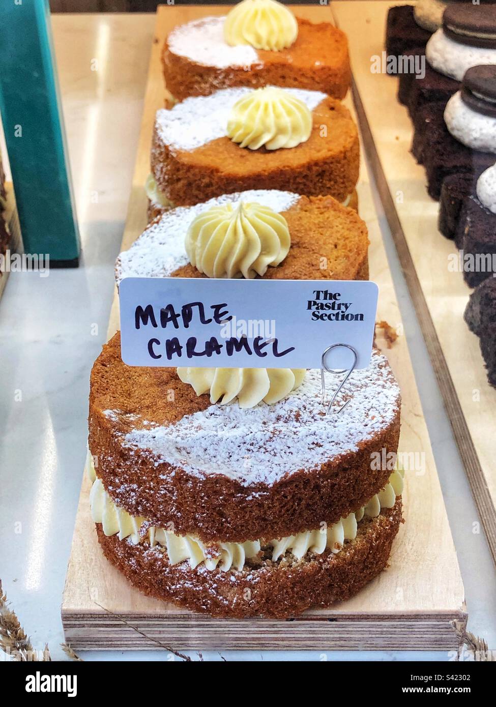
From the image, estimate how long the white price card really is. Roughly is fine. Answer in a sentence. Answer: At full length, the white price card measures close to 3 inches.
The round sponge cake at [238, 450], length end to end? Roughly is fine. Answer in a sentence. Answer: Tip to tip, the round sponge cake at [238, 450] measures about 4 inches.
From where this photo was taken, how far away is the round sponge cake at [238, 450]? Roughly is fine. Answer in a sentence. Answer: The round sponge cake at [238, 450] has a depth from the camera of 17 inches.
